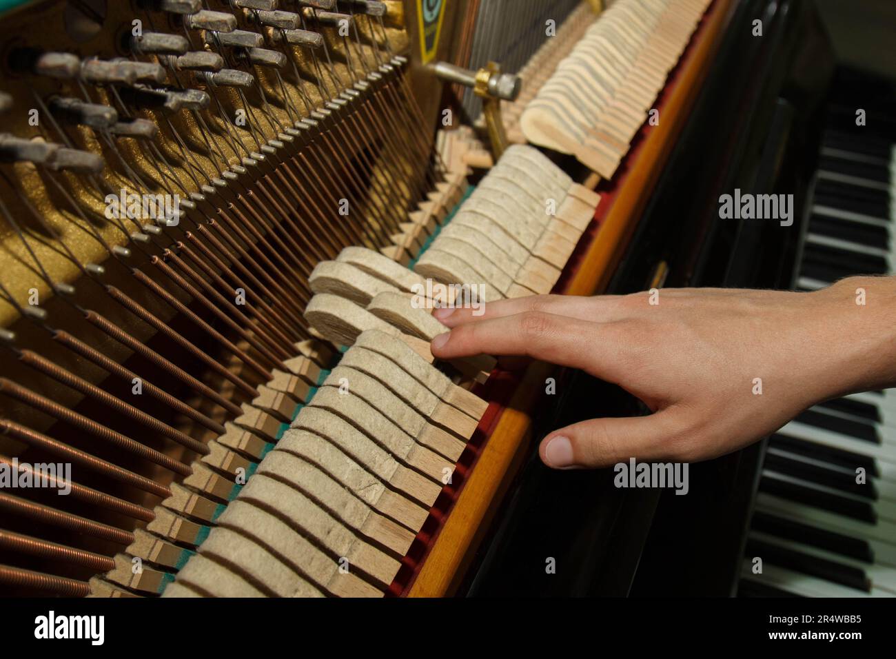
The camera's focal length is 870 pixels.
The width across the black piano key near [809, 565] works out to 12 mm.
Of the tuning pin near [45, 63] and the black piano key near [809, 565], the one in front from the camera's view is the tuning pin.
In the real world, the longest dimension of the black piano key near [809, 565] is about 84 mm.
